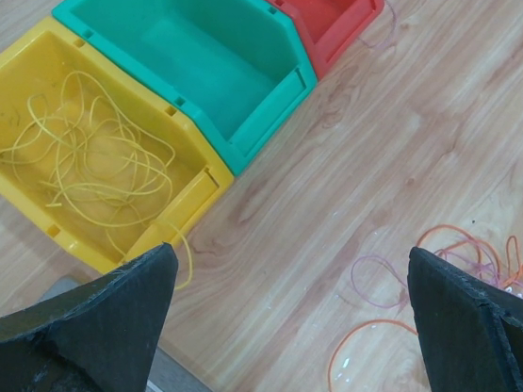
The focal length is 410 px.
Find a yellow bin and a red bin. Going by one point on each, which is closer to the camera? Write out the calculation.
Yellow bin: pixel (82, 147), depth ~ 35.4 cm
Red bin: pixel (332, 6), depth ~ 43.4 cm
Depths: 35.4 < 43.4
Closer to the camera: yellow bin
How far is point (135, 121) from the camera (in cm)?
33.7
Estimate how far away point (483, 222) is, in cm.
39.0
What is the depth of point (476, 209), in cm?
39.3
